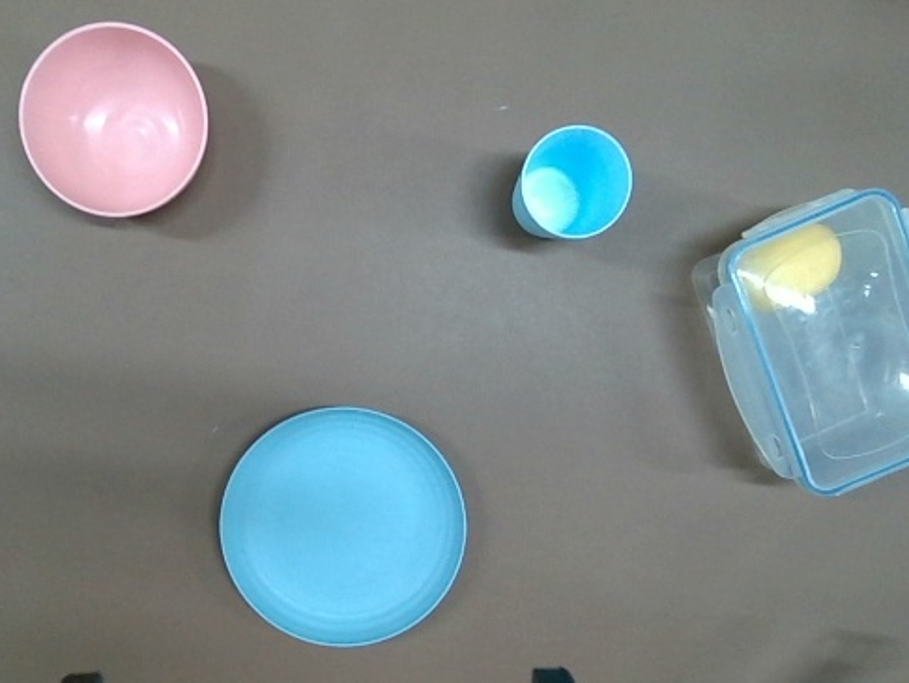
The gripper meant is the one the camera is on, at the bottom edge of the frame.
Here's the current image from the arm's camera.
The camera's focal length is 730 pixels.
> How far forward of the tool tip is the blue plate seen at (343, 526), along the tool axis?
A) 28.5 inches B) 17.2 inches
B) 17.2 inches
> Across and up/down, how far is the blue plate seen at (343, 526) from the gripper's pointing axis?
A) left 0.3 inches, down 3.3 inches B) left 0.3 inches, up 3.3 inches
A) left 0.3 inches, down 3.3 inches
